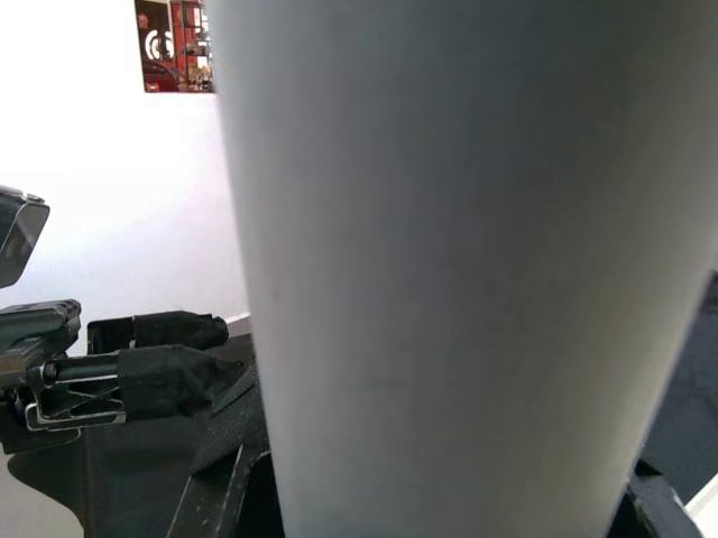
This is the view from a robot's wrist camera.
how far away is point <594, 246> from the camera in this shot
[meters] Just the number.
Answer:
0.044
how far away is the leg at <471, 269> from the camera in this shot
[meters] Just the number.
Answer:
0.044
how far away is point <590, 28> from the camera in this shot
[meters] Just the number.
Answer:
0.037
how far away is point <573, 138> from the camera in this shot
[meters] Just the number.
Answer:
0.040
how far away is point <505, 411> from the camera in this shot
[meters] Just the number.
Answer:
0.052
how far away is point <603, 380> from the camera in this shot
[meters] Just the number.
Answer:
0.052
